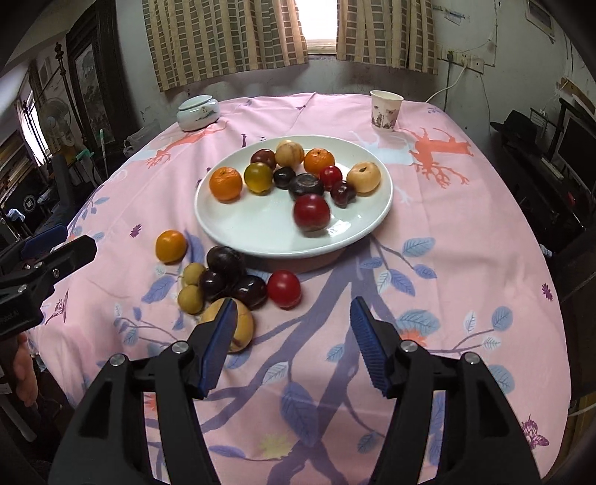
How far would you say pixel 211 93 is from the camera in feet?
3.584

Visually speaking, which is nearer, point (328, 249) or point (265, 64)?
point (328, 249)

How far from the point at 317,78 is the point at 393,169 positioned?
959mm

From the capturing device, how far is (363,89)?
3.073 feet

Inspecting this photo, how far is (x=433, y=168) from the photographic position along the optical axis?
1.044 feet

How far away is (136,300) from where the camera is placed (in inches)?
8.58

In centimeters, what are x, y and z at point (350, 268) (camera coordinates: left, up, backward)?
(-5.5, -2.5, -22.4)

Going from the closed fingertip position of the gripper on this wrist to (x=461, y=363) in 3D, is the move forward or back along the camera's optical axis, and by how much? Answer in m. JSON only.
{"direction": "back", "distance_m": 0.070}

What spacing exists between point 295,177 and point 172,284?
0.200 meters

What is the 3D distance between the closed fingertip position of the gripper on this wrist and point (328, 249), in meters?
0.084

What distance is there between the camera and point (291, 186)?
0.277 metres

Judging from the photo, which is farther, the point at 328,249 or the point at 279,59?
the point at 279,59

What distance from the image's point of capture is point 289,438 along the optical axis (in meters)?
0.127

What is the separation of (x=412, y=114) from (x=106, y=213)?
2.520ft

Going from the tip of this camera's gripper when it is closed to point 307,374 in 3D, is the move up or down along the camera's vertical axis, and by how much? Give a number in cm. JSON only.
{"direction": "down", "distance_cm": 6.8}

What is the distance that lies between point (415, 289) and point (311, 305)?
10.4 cm

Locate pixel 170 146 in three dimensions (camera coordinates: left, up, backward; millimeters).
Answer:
(334, 260, -510)

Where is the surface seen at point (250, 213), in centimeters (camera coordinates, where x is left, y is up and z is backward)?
(5.7, 3.9, -28.6)

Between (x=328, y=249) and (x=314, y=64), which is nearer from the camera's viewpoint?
(x=328, y=249)

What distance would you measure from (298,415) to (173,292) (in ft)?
0.582

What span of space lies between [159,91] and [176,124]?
0.807 m

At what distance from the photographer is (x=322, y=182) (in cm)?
28.2

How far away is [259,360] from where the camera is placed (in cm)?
17.4

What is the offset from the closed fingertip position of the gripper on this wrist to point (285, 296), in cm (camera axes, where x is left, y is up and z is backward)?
(0.9, -0.8, -6.3)

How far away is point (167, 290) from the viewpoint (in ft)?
0.741

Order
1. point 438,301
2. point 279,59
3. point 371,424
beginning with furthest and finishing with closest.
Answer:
point 279,59
point 438,301
point 371,424

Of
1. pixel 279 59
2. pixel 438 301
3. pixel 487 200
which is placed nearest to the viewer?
pixel 438 301
